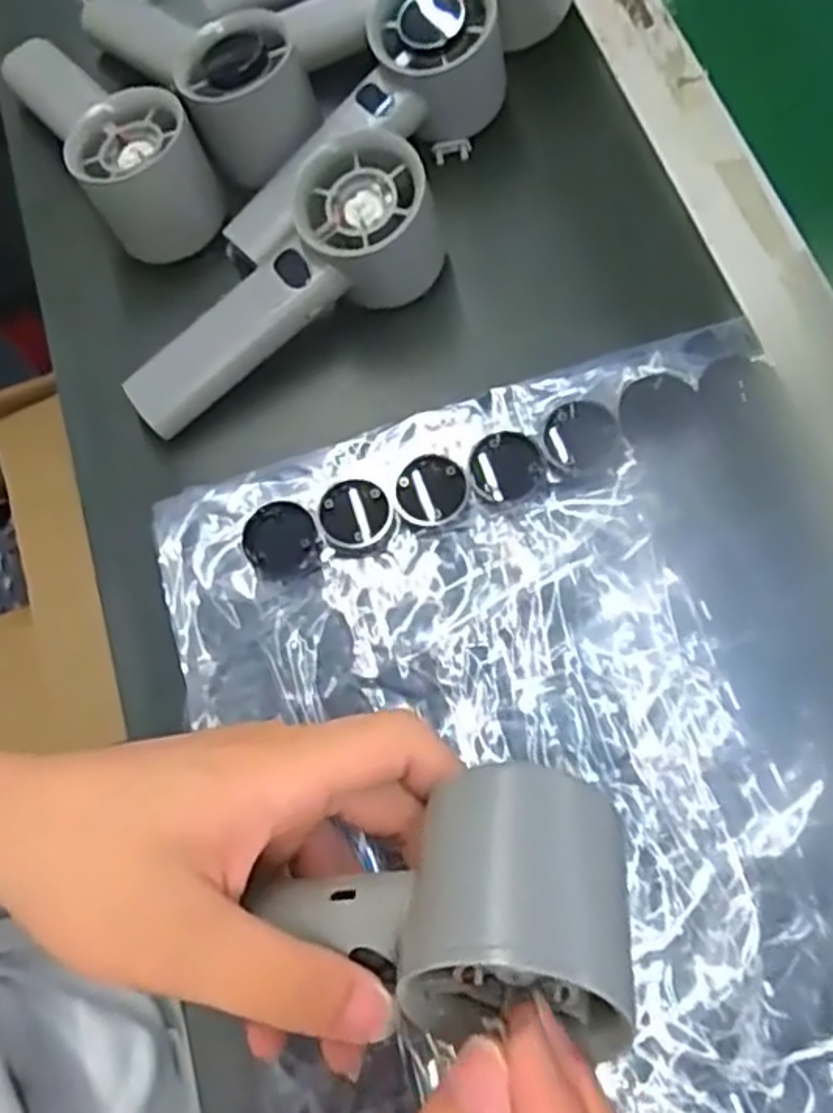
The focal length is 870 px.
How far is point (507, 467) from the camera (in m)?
0.342
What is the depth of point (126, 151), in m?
0.395
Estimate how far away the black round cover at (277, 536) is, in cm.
35.1
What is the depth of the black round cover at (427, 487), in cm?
34.9
